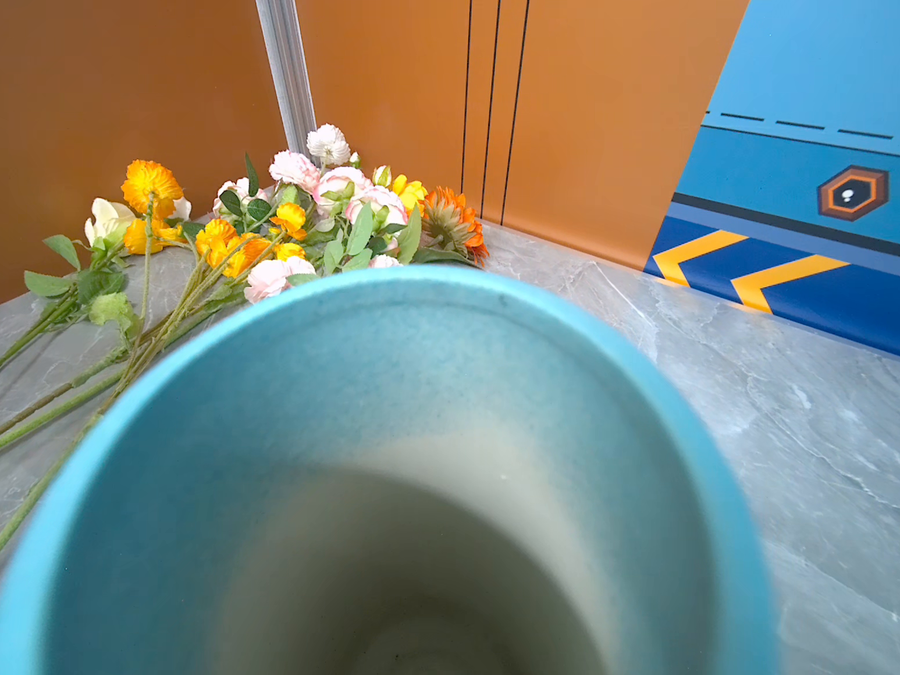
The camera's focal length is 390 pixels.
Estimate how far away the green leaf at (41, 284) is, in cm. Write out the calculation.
Actual span: about 4.8 cm
Edge pixels: (25, 281), (67, 290)
Span in the image = sqrt((67 - 25)^2 + (290 - 281)^2) = 43 px
Depth = focal length * actual span / span in the image = 390 * 4.8 / 43 = 43.5 cm
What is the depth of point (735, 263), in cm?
43.5
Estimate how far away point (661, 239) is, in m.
0.468
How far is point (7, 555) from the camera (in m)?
0.251
